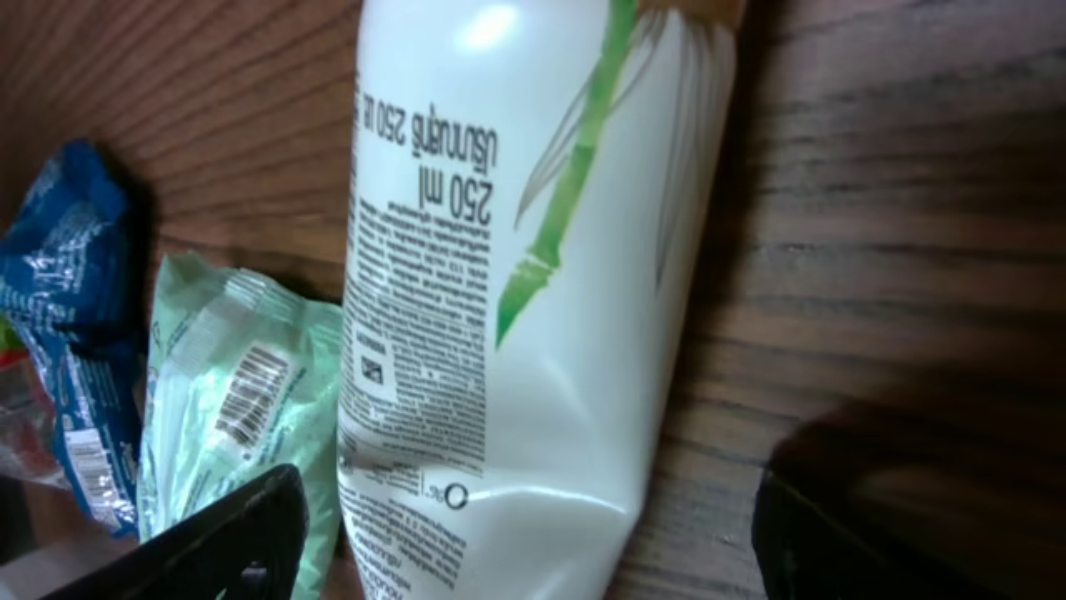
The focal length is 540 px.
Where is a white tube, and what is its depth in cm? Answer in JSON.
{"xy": [542, 102], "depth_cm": 6.2}
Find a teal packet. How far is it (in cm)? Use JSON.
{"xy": [245, 340], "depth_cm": 14.2}
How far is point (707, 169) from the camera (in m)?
0.071
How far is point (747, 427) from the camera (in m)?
0.098
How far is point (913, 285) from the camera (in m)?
0.079
